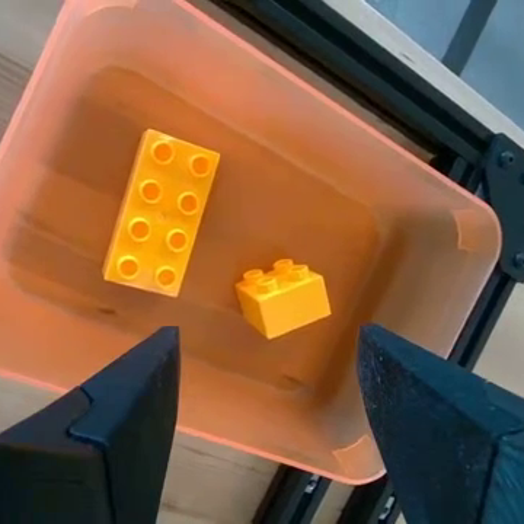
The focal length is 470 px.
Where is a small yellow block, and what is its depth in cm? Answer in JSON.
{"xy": [283, 293], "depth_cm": 20.5}
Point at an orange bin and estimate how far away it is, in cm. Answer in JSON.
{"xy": [328, 201], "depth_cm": 24.2}
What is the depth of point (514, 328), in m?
0.297
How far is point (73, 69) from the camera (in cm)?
19.1
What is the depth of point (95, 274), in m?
0.213
